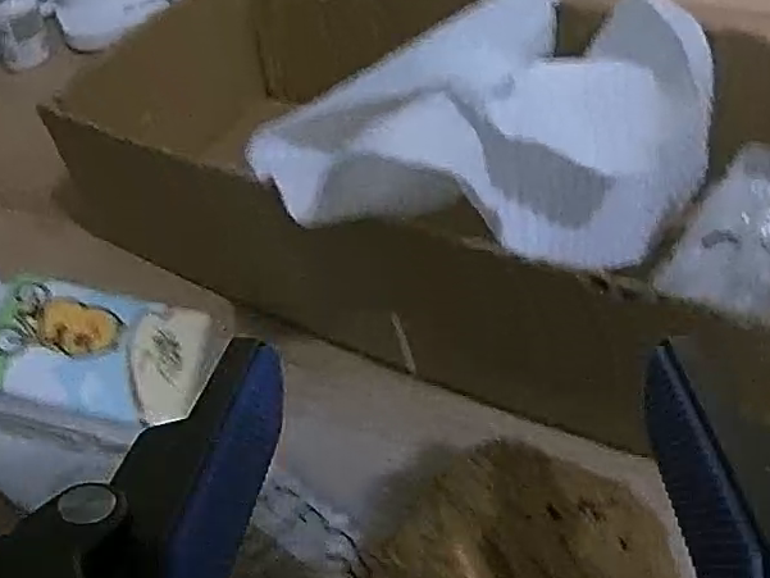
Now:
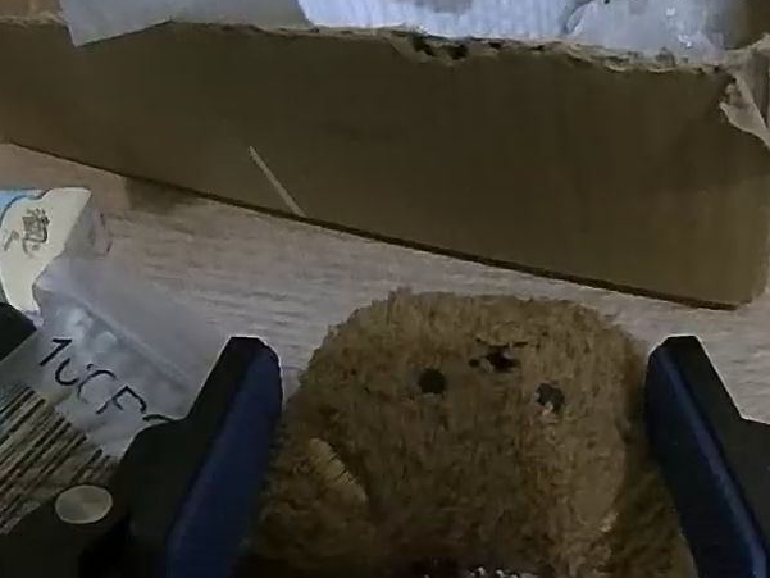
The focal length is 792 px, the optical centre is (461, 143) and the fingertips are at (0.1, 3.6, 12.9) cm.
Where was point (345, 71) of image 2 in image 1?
[529, 288]
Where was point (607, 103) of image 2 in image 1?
[722, 344]
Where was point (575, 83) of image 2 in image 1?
[705, 328]
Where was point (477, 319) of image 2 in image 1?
[571, 477]
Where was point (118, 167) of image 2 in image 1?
[233, 295]
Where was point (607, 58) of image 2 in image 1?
[737, 316]
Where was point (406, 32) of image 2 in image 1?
[587, 270]
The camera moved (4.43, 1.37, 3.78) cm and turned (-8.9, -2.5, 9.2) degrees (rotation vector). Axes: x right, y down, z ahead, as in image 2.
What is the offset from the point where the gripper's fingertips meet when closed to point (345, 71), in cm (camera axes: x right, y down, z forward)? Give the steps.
Same point in image 1: (529, 288)
Lens distortion: small
With the camera's turn undone = (529, 288) rotated by (8.9, 2.5, -9.2) degrees = (575, 149)
Disparity in x = 575 - 345 = 230 px
Pixels from centre = 575 - 461 = 114 px
Depth = (focal length * move right - pixels from centre * move ahead) / disparity = (792 * 4.43 - 114 * 3.78) / 230 = (3508.56 - 430.92) / 230 = 3077.64 / 230 = 13.4 cm
Right of the camera = (x - centre x) * depth / focal length = (345 - 461) * 13.4 / 792 = -2.0 cm
Down from the camera = (y - centre y) * depth / focal length = (71 - 143) * 13.4 / 792 = -1.2 cm
Offset = (right, down, depth) - fingertips = (-2.0, -1.2, 13.4) - (0.1, 3.6, 12.9) = (-2.1, -4.8, 0.5) cm
Would the fingertips close on that exact spot? no
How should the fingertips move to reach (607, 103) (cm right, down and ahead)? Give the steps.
Same point in image 1: (722, 344)
Lens distortion: too large to triangulate
Estimated depth: about 11.8 cm
Right of the camera = (x - centre x) * depth / focal length = (607 - 461) * 11.8 / 792 = 2.2 cm
Down from the camera = (y - centre y) * depth / focal length = (103 - 143) * 11.8 / 792 = -0.6 cm
Offset = (right, down, depth) - fingertips = (2.2, -0.6, 11.8) - (0.1, 3.6, 12.9) = (2.1, -4.2, -1.1) cm
Would the fingertips close on that exact spot? no
